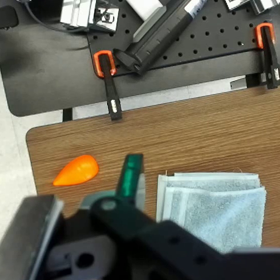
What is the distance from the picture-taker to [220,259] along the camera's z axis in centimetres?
8.3

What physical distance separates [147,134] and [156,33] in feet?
0.54

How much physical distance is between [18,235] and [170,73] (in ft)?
1.77

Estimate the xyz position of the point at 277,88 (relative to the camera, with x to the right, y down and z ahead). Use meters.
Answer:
(0.240, -0.089, 0.624)

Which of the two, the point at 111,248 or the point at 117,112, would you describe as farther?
the point at 117,112

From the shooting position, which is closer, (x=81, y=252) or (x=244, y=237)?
(x=81, y=252)

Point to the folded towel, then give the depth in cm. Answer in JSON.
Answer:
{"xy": [219, 209], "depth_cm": 63.3}

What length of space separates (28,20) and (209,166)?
1.237 feet

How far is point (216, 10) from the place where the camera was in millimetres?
607

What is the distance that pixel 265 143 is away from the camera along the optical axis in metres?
0.63

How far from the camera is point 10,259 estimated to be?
0.306 feet

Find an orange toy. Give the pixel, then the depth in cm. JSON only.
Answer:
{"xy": [77, 171], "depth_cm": 60.9}

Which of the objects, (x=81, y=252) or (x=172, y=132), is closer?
(x=81, y=252)

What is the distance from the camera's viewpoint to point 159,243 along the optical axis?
0.09m

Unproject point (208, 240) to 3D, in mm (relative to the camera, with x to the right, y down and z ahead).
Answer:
(118, 172, 636)

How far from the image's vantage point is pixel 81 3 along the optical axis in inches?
22.62

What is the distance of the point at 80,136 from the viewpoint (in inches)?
24.50

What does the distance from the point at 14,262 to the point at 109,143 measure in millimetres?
533

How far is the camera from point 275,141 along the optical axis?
2.069 feet
